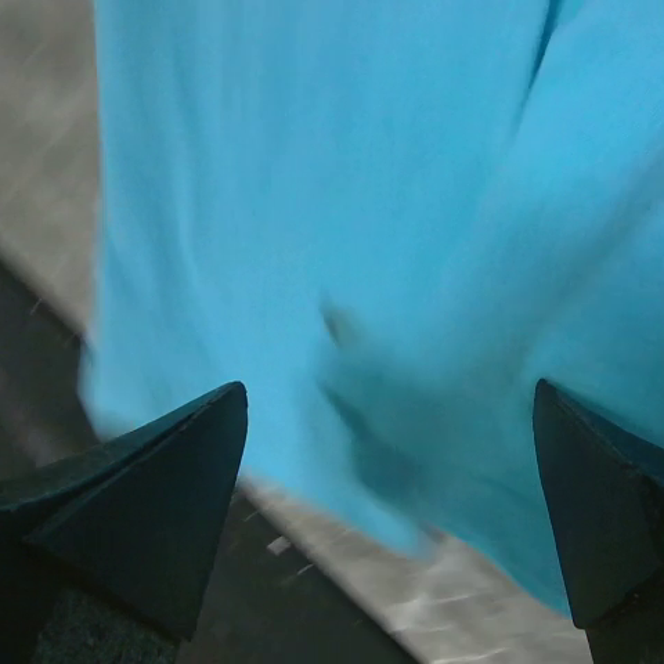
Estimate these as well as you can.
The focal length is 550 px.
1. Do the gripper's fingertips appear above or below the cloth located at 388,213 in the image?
below
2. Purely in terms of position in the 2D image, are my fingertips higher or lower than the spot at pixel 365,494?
higher
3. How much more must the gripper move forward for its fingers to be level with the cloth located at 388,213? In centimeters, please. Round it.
4
